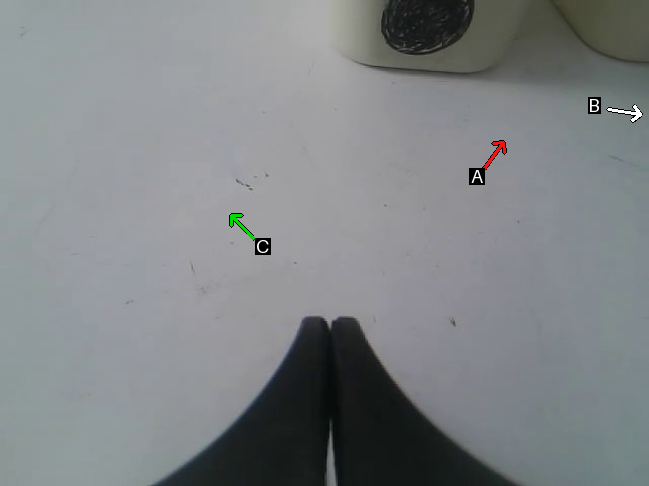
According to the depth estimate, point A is nine inches from the camera.
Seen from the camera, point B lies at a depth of nine inches.
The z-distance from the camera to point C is seven inches.
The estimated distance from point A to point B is three inches.
